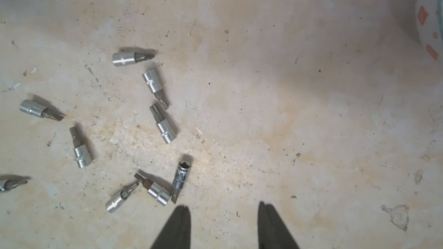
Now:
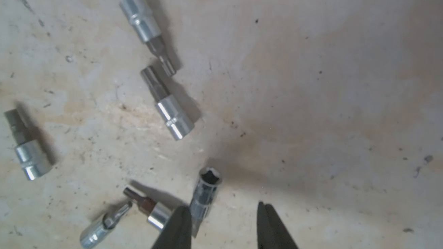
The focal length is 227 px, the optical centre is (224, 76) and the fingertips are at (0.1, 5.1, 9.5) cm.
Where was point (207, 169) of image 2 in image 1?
[183, 162]
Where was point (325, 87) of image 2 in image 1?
[244, 117]
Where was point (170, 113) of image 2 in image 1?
[164, 129]
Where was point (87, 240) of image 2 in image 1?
[110, 206]
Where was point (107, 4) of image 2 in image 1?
[134, 72]
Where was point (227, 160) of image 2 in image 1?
[194, 156]
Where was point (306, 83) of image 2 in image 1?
[234, 114]
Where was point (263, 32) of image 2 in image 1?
[212, 88]
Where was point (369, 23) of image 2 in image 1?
[262, 86]
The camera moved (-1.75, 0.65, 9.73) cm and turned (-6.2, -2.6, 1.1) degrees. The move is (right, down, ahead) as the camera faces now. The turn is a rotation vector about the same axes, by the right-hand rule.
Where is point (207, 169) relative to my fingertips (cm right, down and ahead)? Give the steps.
Match in image 1: (183, 162)
Lens distortion: small, but non-square pixels can throw off triangulation
Depth ≈ 11.2 cm
Right of the camera ≈ -0.8 cm
Down from the camera ≈ 4.3 cm
From the fingertips = (right, down, depth) - fingertips = (-0.8, 4.3, 11.2) - (0.1, 5.1, 9.5) = (-0.9, -0.8, 1.7) cm
Would closing now pinch that exact spot? no
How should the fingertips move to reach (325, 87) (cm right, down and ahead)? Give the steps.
Match in image 1: (244, 117)
Lens distortion: small
Without the rotation = (244, 117) rotated by (6.2, 2.6, -1.1) degrees = (255, 92)
Parallax in x = 255 - 325 = -70 px
Pixels from centre = 255 - 224 = 31 px
Depth = (focal length × move right - pixels from centre × move ahead) / parallax = (227 × (-1.75) - 31 × 9.73) / (-70) = (-397.25 - 301.63) / (-70) = -698.88 / (-70) = 10.0 cm
Right of the camera = (x - centre x) × depth / focal length = (325 - 224) × 10.0 / 227 = 4.4 cm
Down from the camera = (y - centre y) × depth / focal length = (87 - 76) × 10.0 / 227 = 0.5 cm
From the fingertips = (right, down, depth) - fingertips = (4.4, 0.5, 10.0) - (0.1, 5.1, 9.5) = (4.3, -4.6, 0.5) cm
Would closing now pinch that exact spot? no
